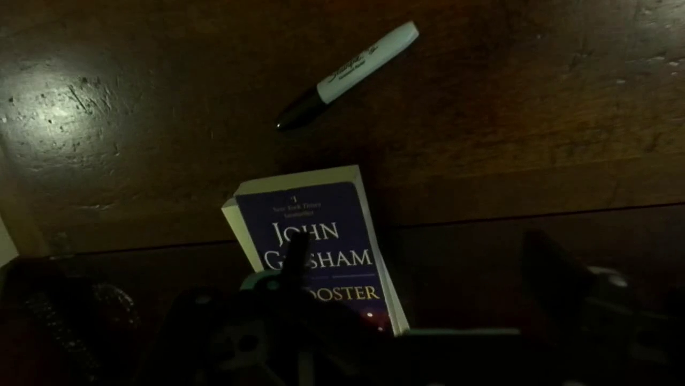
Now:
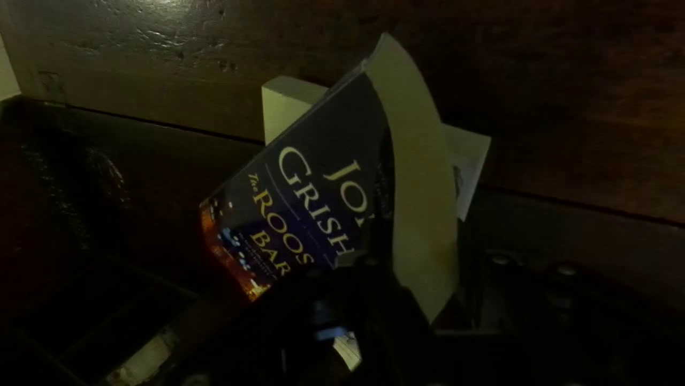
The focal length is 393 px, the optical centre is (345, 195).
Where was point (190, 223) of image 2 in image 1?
hidden
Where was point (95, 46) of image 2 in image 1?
[107, 202]
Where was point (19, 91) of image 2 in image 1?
[17, 254]
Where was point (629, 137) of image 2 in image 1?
[474, 183]
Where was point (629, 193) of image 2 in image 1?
[485, 210]
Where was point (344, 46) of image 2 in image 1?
[311, 167]
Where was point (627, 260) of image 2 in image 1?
[499, 245]
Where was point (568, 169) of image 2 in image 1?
[453, 205]
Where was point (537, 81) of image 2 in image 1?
[423, 165]
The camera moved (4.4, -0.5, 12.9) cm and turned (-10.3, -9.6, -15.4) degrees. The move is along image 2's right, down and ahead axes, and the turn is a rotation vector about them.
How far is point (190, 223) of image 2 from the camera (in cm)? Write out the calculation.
In image 1: hidden, so can't triangulate
Estimated depth ~ 39.9 cm
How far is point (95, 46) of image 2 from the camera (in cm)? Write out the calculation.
In image 1: (107, 202)
Lens distortion: small
Without the rotation = (107, 202) rotated by (10.3, 9.6, 15.4) degrees = (199, 82)
Parallax in x = 199 - 95 = 104 px
Pixels from centre = 199 - 345 = -146 px
Depth = (focal length * move right - pixels from centre * move ahead) / parallax = (393 * 4.4 - (-146) * 12.9) / 104 = (1729.2 - (-1883.4)) / 104 = 3612.6 / 104 = 34.7 cm
